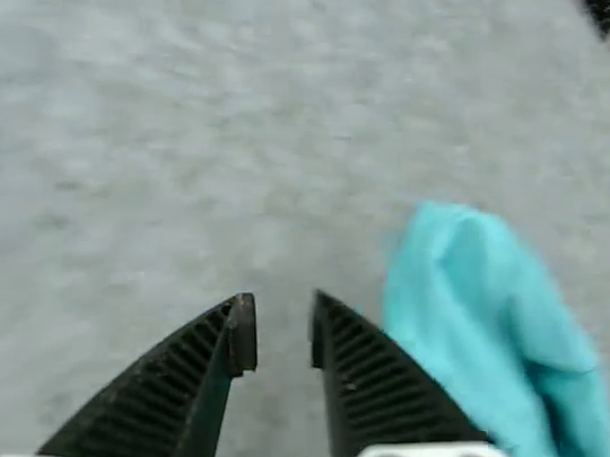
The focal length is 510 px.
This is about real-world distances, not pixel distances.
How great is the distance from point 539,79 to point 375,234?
15.6cm

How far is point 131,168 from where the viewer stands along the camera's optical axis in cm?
18.9

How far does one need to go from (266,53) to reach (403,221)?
9.9 centimetres

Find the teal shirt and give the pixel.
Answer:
(480, 300)

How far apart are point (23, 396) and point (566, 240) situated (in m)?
0.264

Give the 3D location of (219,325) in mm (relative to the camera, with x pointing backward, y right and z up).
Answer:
(-117, -20, -22)

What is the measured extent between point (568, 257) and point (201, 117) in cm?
20.4

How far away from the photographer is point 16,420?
0.154 metres

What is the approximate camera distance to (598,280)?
286 millimetres

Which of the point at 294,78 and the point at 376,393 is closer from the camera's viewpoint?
the point at 376,393

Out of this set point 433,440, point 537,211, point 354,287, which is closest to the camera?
point 433,440

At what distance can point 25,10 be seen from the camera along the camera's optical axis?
0.603 ft

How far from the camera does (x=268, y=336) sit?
19.6 cm

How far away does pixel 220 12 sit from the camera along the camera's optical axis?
22.0cm

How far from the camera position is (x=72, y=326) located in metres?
0.167

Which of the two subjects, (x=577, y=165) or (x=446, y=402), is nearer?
(x=446, y=402)

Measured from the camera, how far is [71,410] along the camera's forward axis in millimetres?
162

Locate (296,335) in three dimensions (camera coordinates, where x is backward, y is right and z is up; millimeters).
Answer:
(-201, -3, -42)
